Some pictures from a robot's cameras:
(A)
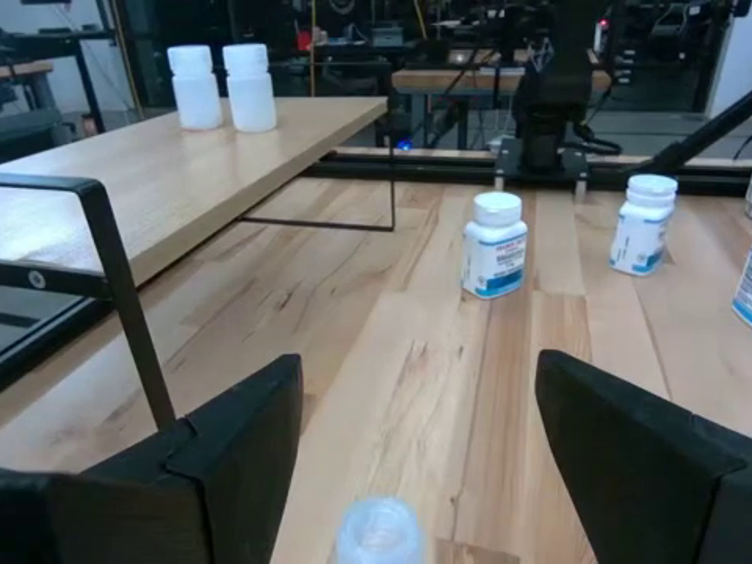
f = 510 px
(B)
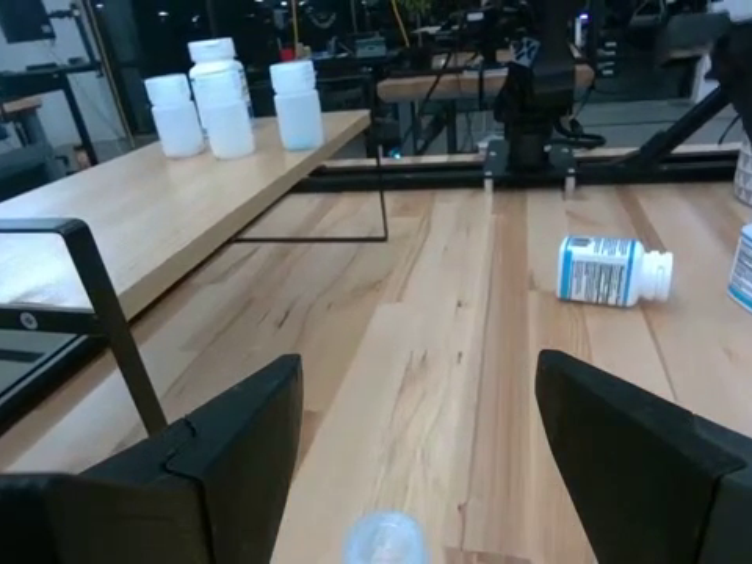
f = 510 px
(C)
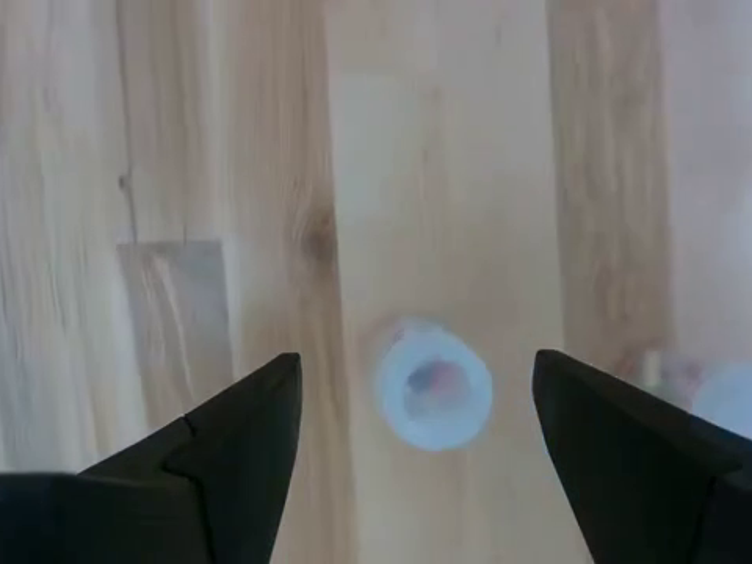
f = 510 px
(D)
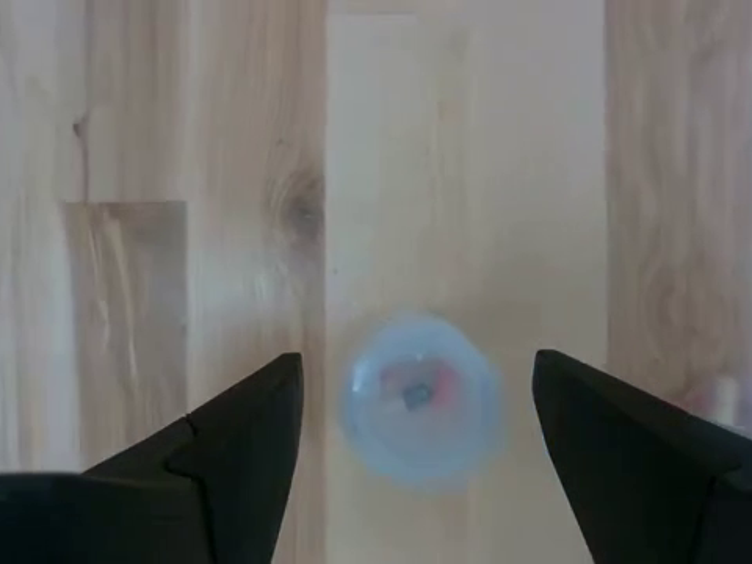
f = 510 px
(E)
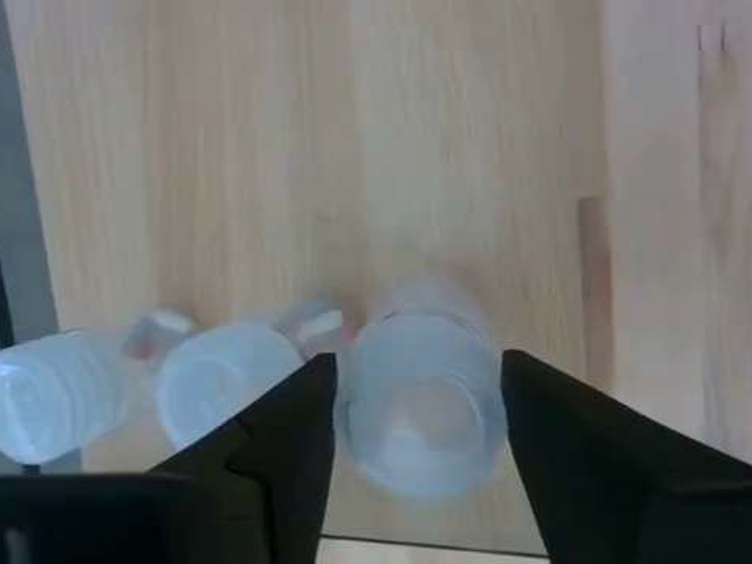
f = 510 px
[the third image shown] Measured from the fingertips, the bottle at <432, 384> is 9.4 cm away.
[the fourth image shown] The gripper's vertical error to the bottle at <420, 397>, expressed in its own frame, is 3.0 cm down.
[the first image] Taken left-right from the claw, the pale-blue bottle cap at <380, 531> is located 0.7 cm to the left.
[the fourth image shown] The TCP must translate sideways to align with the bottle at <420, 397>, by 0.5 cm to the right.
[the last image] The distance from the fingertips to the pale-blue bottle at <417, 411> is 1.4 cm.
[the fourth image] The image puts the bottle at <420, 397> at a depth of 15.7 cm.
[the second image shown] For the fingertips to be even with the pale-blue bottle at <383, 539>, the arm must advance 4.8 cm.
